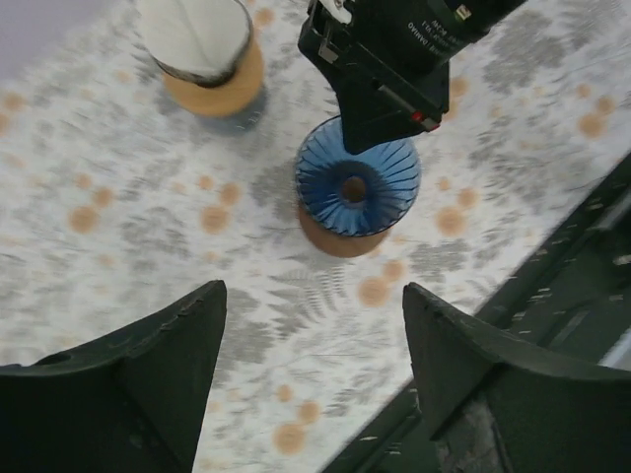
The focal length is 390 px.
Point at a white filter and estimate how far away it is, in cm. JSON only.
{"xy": [198, 36], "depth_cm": 38.2}
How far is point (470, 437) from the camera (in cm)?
8.2
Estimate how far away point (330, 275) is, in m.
0.52
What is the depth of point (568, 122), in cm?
56.2
